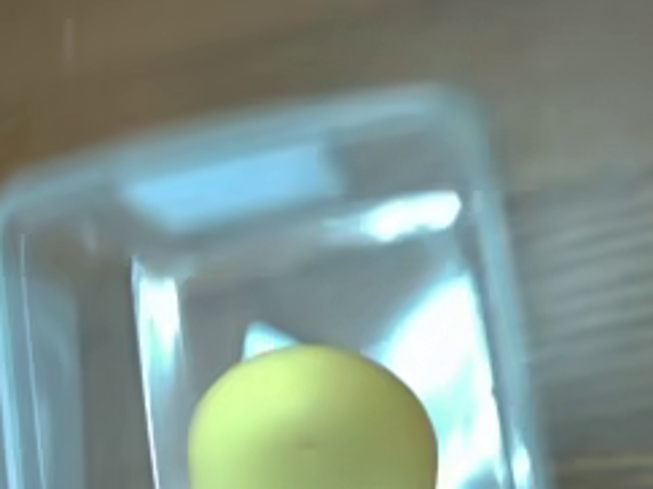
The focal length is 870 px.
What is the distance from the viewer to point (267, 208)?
15.38 inches

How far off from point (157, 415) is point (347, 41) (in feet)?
0.630

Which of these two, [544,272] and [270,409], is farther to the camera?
[544,272]

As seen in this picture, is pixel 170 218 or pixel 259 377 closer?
pixel 259 377

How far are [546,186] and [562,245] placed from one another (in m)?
0.026

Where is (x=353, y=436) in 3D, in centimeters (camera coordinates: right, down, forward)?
(0.2, 1.7, 7.5)

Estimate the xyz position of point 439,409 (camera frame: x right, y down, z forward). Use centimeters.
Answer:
(4.8, 7.0, 36.5)

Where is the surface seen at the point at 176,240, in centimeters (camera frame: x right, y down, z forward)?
(-6.9, -0.1, 40.2)

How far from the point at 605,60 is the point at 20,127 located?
0.278m

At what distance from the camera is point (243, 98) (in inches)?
16.33

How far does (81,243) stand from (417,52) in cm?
17.3

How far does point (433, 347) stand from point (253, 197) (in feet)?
0.330

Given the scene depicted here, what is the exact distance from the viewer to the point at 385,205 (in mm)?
386

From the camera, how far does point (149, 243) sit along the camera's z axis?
1.327 ft

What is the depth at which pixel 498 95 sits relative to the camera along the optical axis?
38.9 centimetres

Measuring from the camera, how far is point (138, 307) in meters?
0.406

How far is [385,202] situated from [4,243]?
160mm

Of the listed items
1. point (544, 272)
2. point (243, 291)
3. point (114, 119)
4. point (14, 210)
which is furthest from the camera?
point (114, 119)

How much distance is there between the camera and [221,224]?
15.64 inches

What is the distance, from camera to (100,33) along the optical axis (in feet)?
1.436

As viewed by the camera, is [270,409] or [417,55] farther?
[417,55]

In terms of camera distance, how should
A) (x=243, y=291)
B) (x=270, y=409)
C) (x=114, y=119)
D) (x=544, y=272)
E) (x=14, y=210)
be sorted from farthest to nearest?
(x=114, y=119) > (x=243, y=291) > (x=544, y=272) > (x=14, y=210) > (x=270, y=409)

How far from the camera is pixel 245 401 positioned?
0.076 meters
